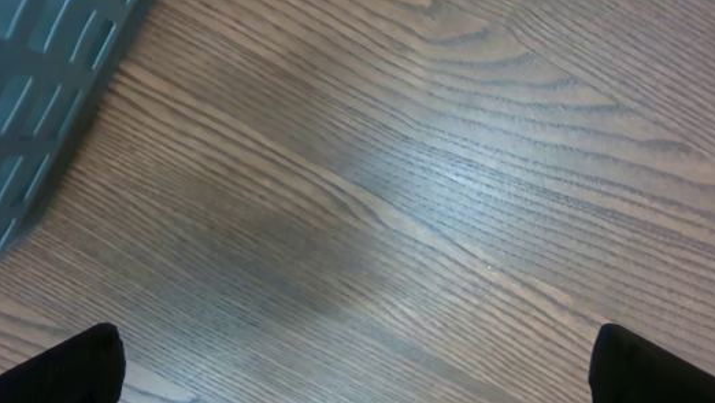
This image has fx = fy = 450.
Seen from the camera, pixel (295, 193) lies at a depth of 27 centimeters.
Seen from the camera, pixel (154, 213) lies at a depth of 27 centimeters.
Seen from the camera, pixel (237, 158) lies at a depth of 27 centimeters.
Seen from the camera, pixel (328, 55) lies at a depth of 27 centimeters.
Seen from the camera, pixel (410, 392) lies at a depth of 28 centimeters.
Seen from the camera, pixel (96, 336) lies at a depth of 9 centimeters.
